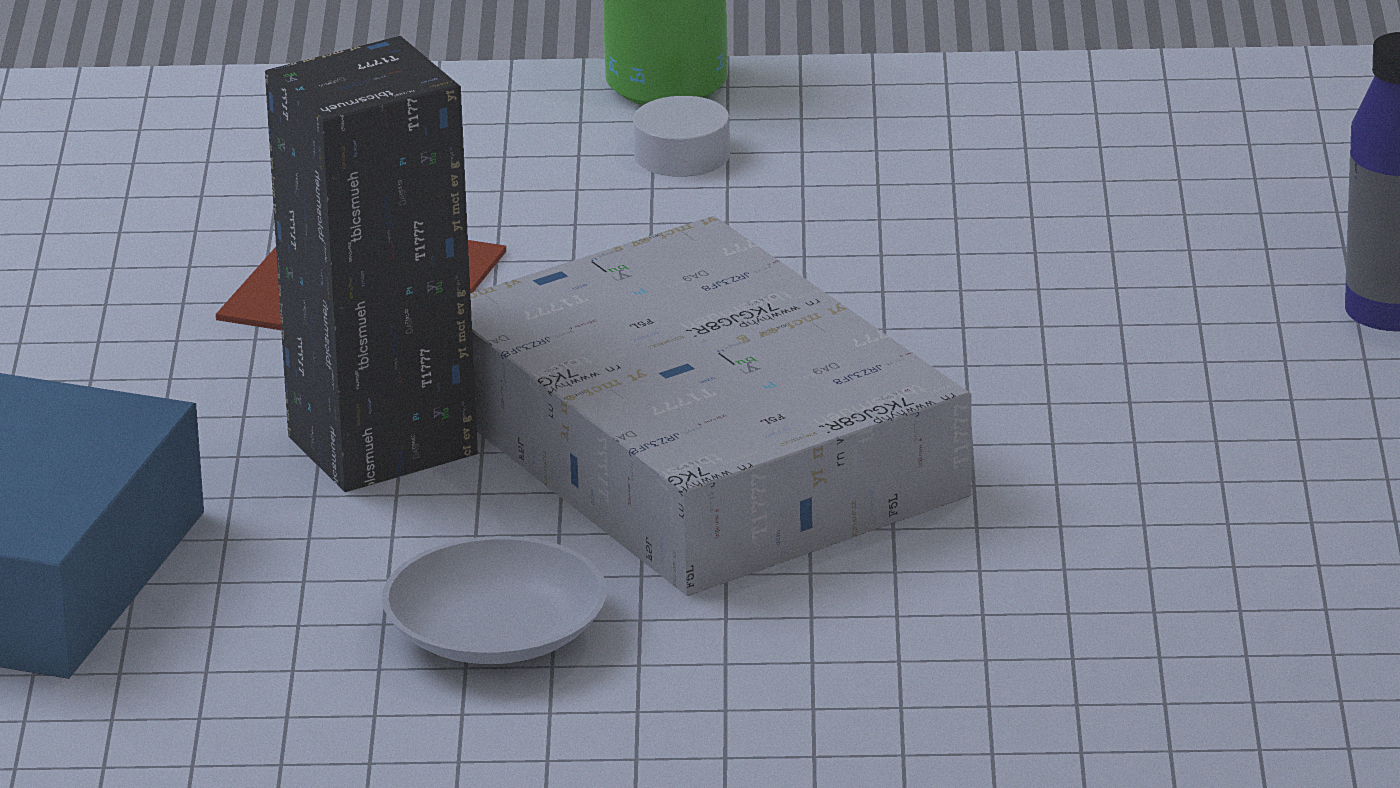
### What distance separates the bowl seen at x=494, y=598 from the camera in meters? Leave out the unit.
2.63

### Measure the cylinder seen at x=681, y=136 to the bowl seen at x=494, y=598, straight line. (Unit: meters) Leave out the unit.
0.42

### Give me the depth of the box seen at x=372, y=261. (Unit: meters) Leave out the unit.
2.67

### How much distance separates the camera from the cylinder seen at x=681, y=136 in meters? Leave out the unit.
2.98

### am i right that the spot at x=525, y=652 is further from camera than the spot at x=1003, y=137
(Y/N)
N

